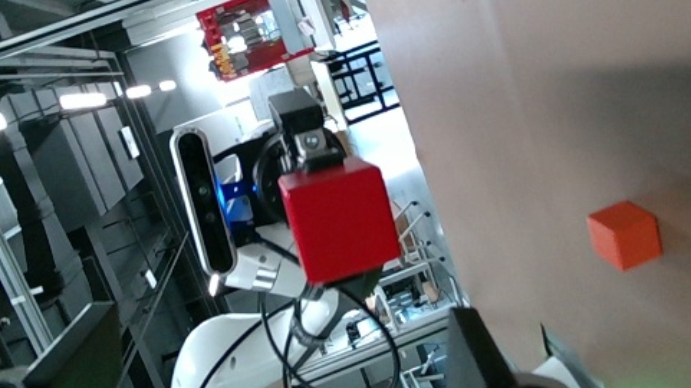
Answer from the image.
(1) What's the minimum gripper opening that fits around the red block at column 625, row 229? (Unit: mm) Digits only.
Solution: 69
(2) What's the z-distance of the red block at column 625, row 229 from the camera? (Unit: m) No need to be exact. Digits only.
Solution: 0.57
